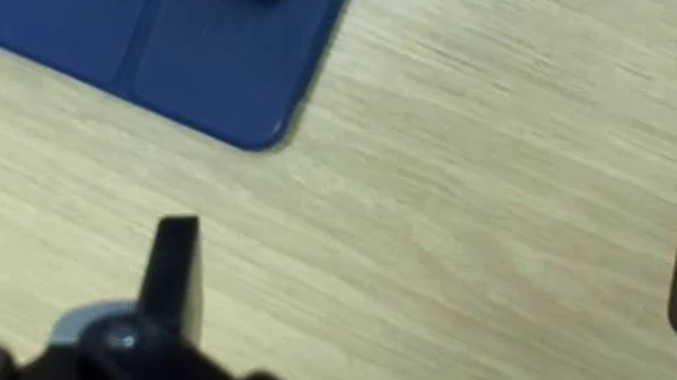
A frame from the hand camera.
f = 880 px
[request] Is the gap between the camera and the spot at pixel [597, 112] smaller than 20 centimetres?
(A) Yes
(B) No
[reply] (B) No
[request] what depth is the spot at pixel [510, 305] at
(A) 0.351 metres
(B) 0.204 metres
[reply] (A) 0.351 metres
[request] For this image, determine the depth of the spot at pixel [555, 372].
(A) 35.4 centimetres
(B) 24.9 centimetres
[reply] (A) 35.4 centimetres
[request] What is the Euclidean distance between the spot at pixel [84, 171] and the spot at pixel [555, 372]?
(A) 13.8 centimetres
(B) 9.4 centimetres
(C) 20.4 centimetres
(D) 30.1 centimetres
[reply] (C) 20.4 centimetres
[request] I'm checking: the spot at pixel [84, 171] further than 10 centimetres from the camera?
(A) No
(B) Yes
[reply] (B) Yes
